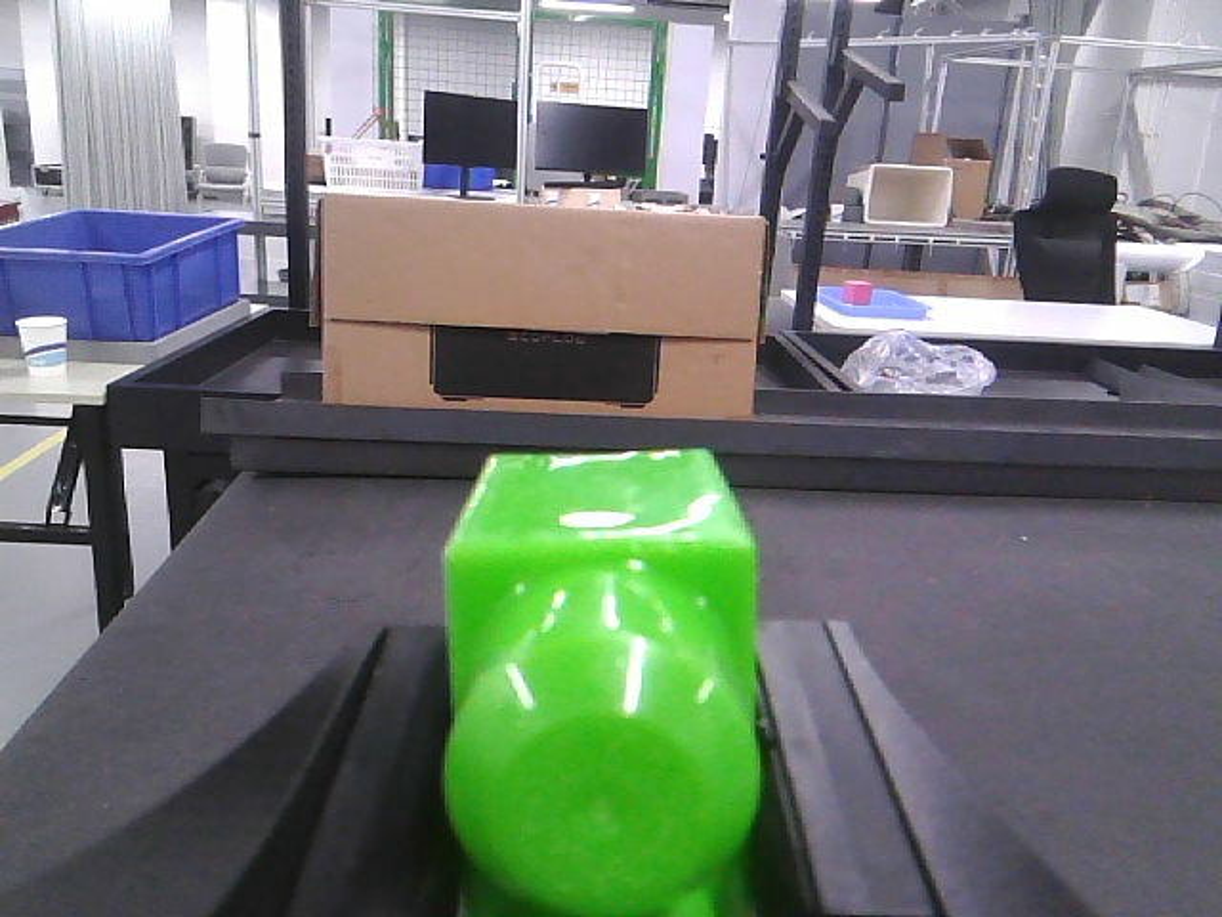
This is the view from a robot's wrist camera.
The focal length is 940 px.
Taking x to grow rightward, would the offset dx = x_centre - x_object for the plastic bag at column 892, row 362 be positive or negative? negative
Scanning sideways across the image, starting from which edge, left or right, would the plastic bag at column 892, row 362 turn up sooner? right
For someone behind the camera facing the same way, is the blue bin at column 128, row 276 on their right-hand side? no
